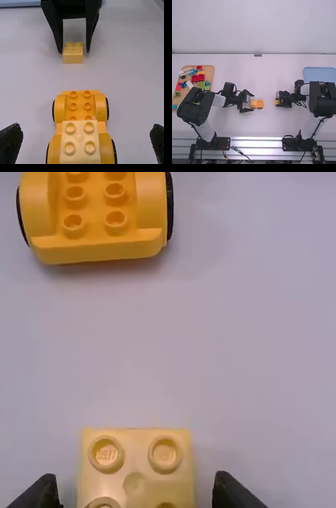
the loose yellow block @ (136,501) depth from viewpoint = 84 mm.
